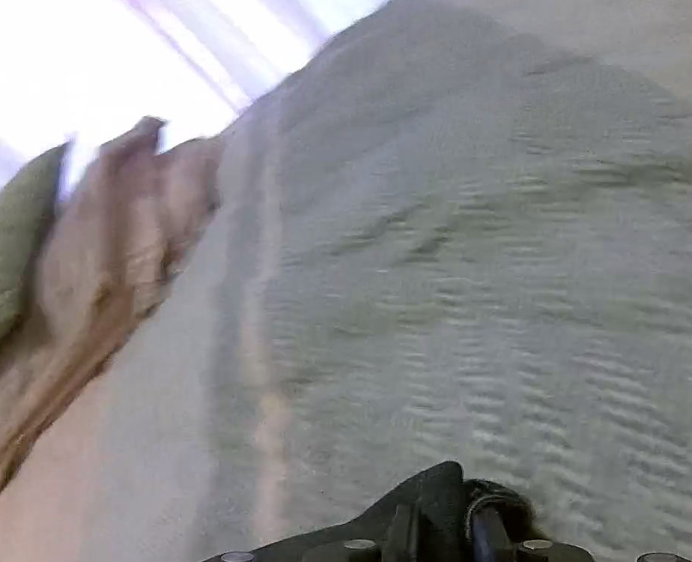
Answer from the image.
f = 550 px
Question: So how far away from us is point 177,302 in this picture (cm)? Roughly is fine.
Answer: 62

Question: Please identify which of point 64,325 and point 162,354 is nearest the camera.
Answer: point 162,354

Question: What's the distance from my viewpoint to point 525,325 (cm)? Roughly is fine.
Answer: 22

Question: Say the depth of point 219,229. Give it in cm. Roughly is fine.
Answer: 69

Question: Report the depth value at point 295,209. Give it in cm. Roughly is fine.
Answer: 54

